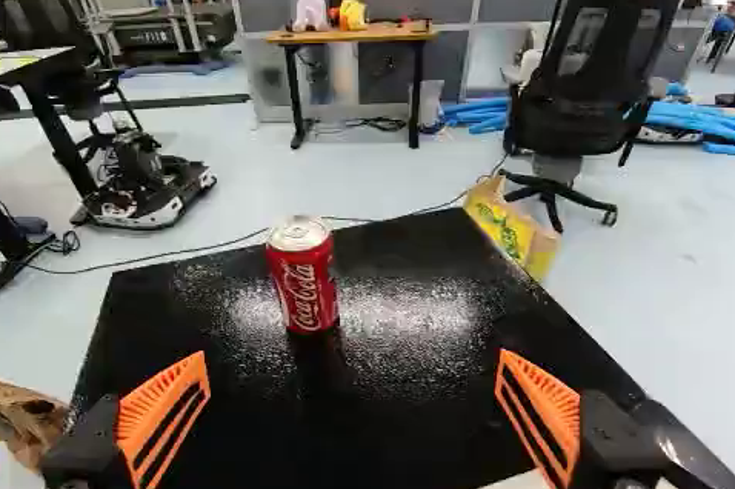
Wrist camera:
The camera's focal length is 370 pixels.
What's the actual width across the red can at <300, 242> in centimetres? 5.0
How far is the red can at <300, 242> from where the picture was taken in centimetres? 29.7
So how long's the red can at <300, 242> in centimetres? 10.9
